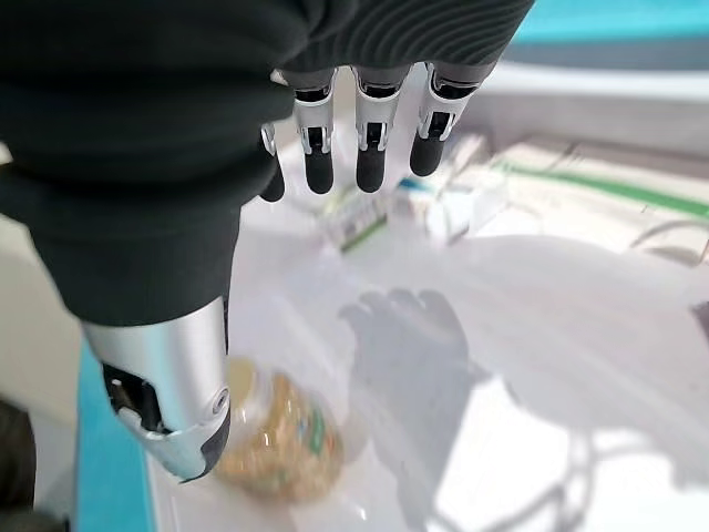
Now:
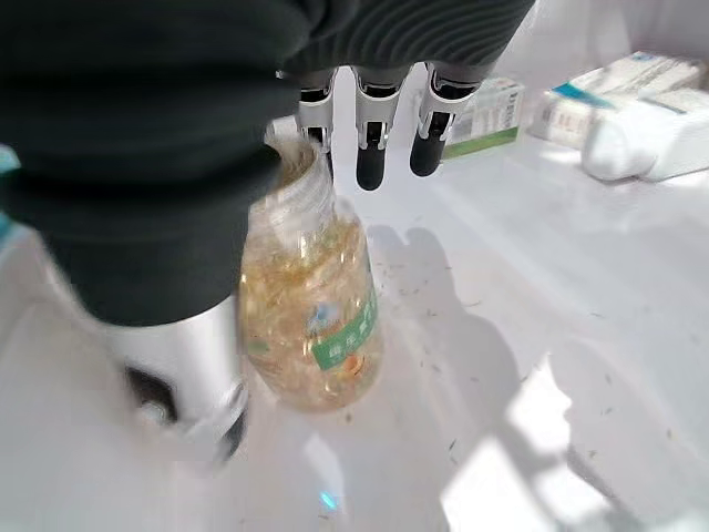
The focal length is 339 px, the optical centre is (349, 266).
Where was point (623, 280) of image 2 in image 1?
[472, 313]
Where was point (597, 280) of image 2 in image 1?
[459, 318]
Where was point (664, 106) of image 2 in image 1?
[459, 190]
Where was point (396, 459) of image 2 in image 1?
[378, 489]
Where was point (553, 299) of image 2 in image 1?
[437, 342]
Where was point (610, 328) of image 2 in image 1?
[472, 349]
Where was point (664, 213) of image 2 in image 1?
[485, 254]
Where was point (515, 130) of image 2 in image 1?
[384, 218]
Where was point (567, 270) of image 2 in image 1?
[441, 317]
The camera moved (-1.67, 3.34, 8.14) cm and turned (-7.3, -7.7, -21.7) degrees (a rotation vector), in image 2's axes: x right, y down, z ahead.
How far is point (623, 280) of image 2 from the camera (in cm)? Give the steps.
In image 1: (472, 313)
Lens distortion: small
With the camera's turn undone = (472, 313) rotated by (7.3, 7.7, 21.7) degrees = (503, 324)
Shift in x = 503 - 623 = -120 px
Pixels from centre = 503 - 349 = 154 px
Depth = (focal length * move right - pixels from centre * move ahead) / shift = (339 * (-1.67) - 154 * 8.14) / (-120) = (-566.13 - 1253.56) / (-120) = -1819.69 / (-120) = 15.2 cm
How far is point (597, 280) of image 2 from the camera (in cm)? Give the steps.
In image 1: (459, 318)
Lens distortion: small
With the camera's turn undone = (459, 318) rotated by (7.3, 7.7, 21.7) degrees = (488, 324)
Shift in x = 488 - 597 = -109 px
Pixels from centre = 488 - 349 = 139 px
Depth = (focal length * move right - pixels from centre * move ahead) / shift = (339 * (-1.67) - 139 * 8.14) / (-109) = (-566.13 - 1131.46) / (-109) = -1697.59 / (-109) = 15.6 cm
